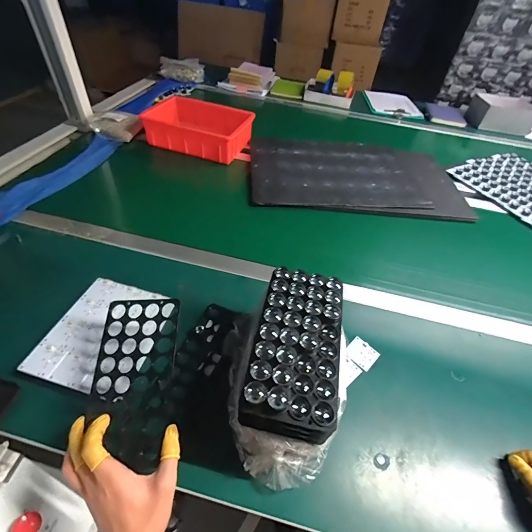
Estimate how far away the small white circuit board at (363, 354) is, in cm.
50.3
